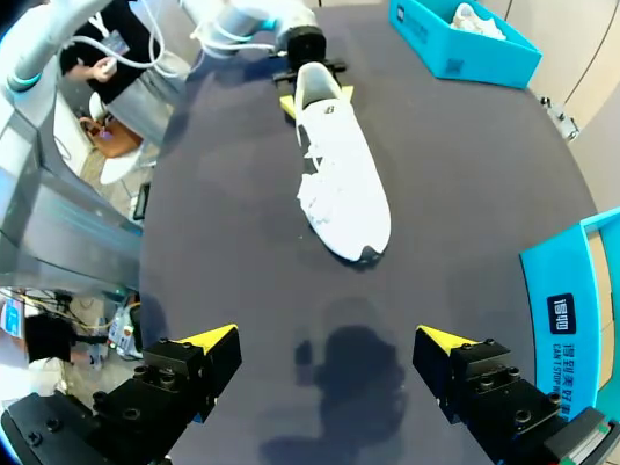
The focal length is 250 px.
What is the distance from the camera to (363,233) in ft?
0.888

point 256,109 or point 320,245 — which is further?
point 256,109

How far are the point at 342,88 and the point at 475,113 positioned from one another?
0.279 metres

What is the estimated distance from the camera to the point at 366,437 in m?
0.235

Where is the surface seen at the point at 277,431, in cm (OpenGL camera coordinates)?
(-5.2, -27.7, -25.6)

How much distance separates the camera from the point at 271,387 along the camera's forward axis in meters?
0.280

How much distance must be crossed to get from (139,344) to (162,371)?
3.547 feet

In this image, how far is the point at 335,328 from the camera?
29.4 centimetres

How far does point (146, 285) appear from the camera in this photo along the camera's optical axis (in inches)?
14.24

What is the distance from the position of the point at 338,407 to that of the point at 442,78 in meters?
0.655

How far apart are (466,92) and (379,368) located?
0.563 m

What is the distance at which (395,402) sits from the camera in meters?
0.246

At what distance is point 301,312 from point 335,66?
413 mm

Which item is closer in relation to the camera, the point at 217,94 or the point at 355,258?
the point at 355,258

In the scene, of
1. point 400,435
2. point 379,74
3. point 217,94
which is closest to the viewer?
point 400,435

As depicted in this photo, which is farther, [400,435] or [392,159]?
[392,159]

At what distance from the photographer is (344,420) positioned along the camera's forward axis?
0.250 metres

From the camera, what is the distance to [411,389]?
249 millimetres

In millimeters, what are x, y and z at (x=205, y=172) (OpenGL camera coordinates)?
(-194, 112, -414)

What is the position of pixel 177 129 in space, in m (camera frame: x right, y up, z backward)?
(-0.316, 0.245, -0.481)

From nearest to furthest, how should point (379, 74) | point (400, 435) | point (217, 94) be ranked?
point (400, 435) < point (379, 74) < point (217, 94)

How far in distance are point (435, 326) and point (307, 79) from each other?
1.300 ft

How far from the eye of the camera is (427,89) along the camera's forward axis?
40.3 centimetres
